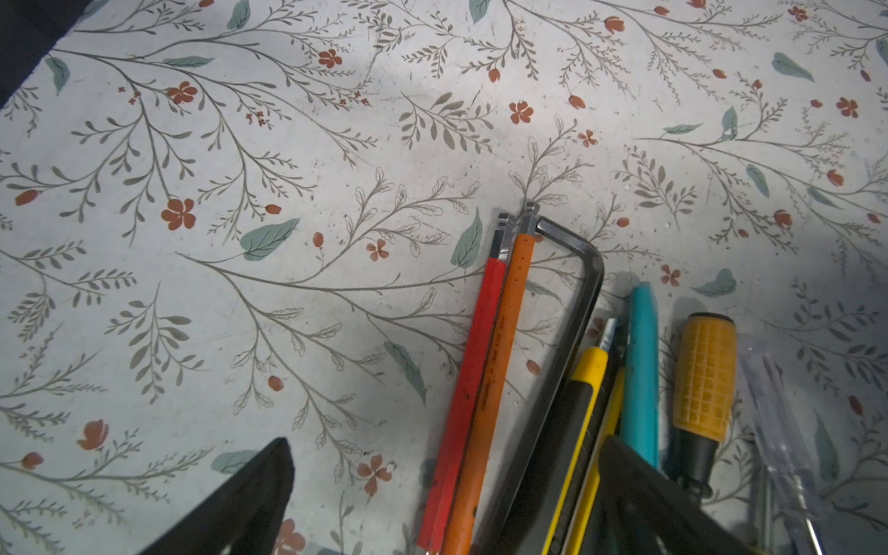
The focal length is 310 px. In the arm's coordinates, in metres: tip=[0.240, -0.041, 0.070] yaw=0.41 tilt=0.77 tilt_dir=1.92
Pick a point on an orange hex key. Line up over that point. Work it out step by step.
Orange hex key: pixel (500, 360)
Spot straight below the gripper: (434, 428)
Gap right in the image: about 0.032 m
Gap up in the image: about 0.030 m
Image right, in the arm's axes = (cos(yaw), sin(yaw)) = (cos(0.41), sin(0.41)) = (0.917, 0.399)
Image up, in the arm's axes = (-sin(yaw), cos(yaw)) = (-0.399, 0.917)
Move = gap right * image right + gap up * image up = 0.032 * (0.917, 0.399) + 0.030 * (-0.399, 0.917) = (0.017, 0.040) m
New position = tip + move = (0.240, -0.041) + (0.017, 0.040) = (0.257, -0.001) m
Length of the move = sqrt(0.017^2 + 0.040^2) = 0.043 m
Lined up before moving (within 0.02 m)? 0.043 >= 0.02, so no
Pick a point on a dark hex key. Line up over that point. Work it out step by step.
Dark hex key: pixel (586, 303)
Spot straight below the gripper: (434, 428)
Gap right in the image: about 0.082 m
Gap up in the image: about 0.057 m
Image right, in the arm's axes = (cos(yaw), sin(yaw)) = (cos(0.41), sin(0.41)) = (0.917, 0.399)
Image up, in the arm's axes = (-sin(yaw), cos(yaw)) = (-0.399, 0.917)
Move = gap right * image right + gap up * image up = 0.082 * (0.917, 0.399) + 0.057 * (-0.399, 0.917) = (0.052, 0.085) m
New position = tip + move = (0.240, -0.041) + (0.052, 0.085) = (0.292, 0.044) m
Length of the move = sqrt(0.052^2 + 0.085^2) = 0.100 m
Lined up before moving (within 0.02 m)? 0.100 >= 0.02, so no
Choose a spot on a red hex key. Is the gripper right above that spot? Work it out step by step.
Red hex key: pixel (466, 384)
Spot straight below the gripper: (434, 428)
Gap right in the image: about 0.015 m
Gap up in the image: about 0.019 m
Image right, in the arm's axes = (cos(yaw), sin(yaw)) = (cos(0.41), sin(0.41)) = (0.917, 0.399)
Image up, in the arm's axes = (-sin(yaw), cos(yaw)) = (-0.399, 0.917)
Move = gap right * image right + gap up * image up = 0.015 * (0.917, 0.399) + 0.019 * (-0.399, 0.917) = (0.006, 0.023) m
New position = tip + move = (0.240, -0.041) + (0.006, 0.023) = (0.246, -0.018) m
Length of the move = sqrt(0.006^2 + 0.023^2) = 0.024 m
Lined up (within 0.02 m)? 0.024 >= 0.02, so no
